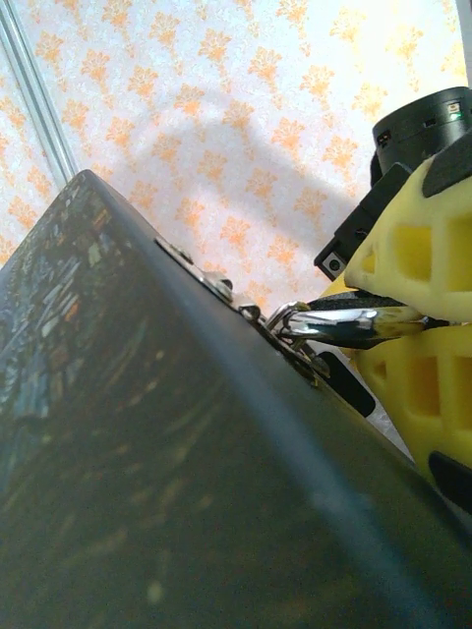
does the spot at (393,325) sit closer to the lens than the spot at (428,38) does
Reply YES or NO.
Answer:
YES.
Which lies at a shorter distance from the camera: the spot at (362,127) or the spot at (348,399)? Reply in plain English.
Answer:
Pretty sure it's the spot at (348,399).
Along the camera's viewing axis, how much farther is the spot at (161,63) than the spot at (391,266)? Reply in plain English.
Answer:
It's 23.9 inches deeper.
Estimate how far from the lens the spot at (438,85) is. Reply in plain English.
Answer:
It's roughly 24.2 inches from the lens.
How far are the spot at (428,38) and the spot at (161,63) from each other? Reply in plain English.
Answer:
I'd say 17.4 inches.
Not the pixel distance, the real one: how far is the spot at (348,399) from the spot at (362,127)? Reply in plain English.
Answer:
roughly 23.1 inches
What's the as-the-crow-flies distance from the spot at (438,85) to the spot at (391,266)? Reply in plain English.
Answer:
Close to 28.2 inches.
